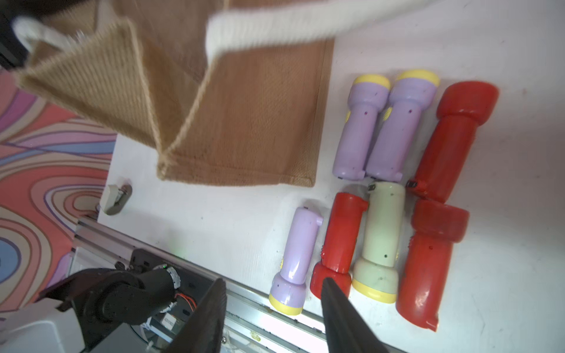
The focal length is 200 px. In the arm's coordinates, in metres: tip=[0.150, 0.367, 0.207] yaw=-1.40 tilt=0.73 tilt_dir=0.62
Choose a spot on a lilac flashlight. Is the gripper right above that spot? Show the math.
Lilac flashlight: pixel (287, 296)
Where the gripper would land: (323, 243)
Offset right in the image ≈ -0.044 m
Offset up in the image ≈ -0.059 m
Image right, in the arm's axes = (cos(yaw), sin(yaw)) = (cos(-1.40), sin(-1.40)) = (0.170, -0.985)
Image up, in the arm's axes = (-sin(yaw), cos(yaw)) = (0.985, 0.170)
Move = offset right × image right + offset up × image up = -0.044 × (0.170, -0.985) + (-0.059) × (0.985, 0.170) = (-0.066, 0.033) m
New position = tip + move = (0.150, 0.367) + (-0.066, 0.033) = (0.084, 0.400) m
Length of the move = √((-0.066)² + 0.033²) = 0.074 m
Lined up (within 0.02 m)? 0.074 ≥ 0.02, so no
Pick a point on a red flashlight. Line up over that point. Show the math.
Red flashlight: pixel (440, 221)
Where the gripper would land: (323, 243)
Offset right in the image ≈ 0.121 m
Offset up in the image ≈ 0.029 m
Image right, in the arm's axes = (cos(yaw), sin(yaw)) = (cos(-1.40), sin(-1.40)) = (0.170, -0.985)
Image up, in the arm's axes = (-sin(yaw), cos(yaw)) = (0.985, 0.170)
Move = offset right × image right + offset up × image up = 0.121 × (0.170, -0.985) + 0.029 × (0.985, 0.170) = (0.049, -0.114) m
New position = tip + move = (0.150, 0.367) + (0.049, -0.114) = (0.199, 0.253) m
Length of the move = √(0.049² + (-0.114)²) = 0.124 m
Lined up before the move (within 0.02 m)? 0.124 ≥ 0.02, so no
